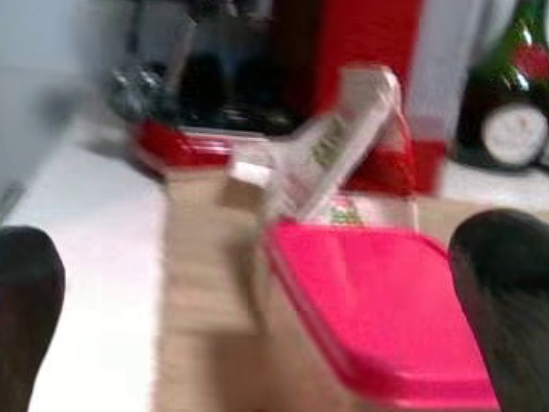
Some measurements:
- Taking pixel (479,282) as the reference, how far behind it is pixel (110,169) in depth?
- Just about 0.382 m.
- Taking pixel (22,264) as the reference, how far behind it is pixel (373,104) in depth?
- Just about 0.173 m.
- Taking pixel (399,218) as the reference, how far behind it is pixel (459,51) in depth?
- Just about 0.208 m.
- Looking at this photo, what's the depth of pixel (202,147)?
- Estimated at 0.457 m.
